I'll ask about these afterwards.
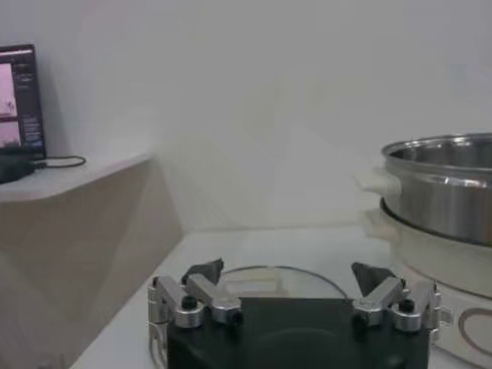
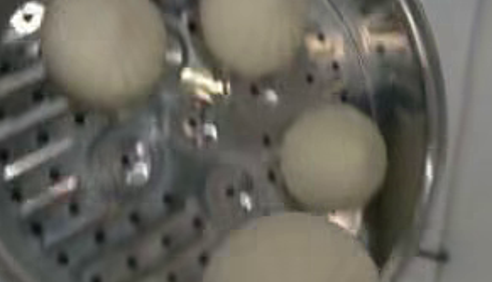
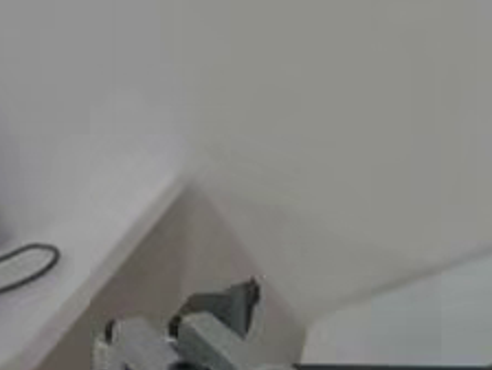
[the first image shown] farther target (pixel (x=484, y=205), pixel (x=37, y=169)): pixel (x=37, y=169)
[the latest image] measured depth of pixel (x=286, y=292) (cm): 81
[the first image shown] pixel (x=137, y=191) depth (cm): 84
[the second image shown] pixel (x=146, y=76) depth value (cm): 33
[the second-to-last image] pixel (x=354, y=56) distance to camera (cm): 41
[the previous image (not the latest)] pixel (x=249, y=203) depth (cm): 38
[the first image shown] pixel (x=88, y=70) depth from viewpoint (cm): 79
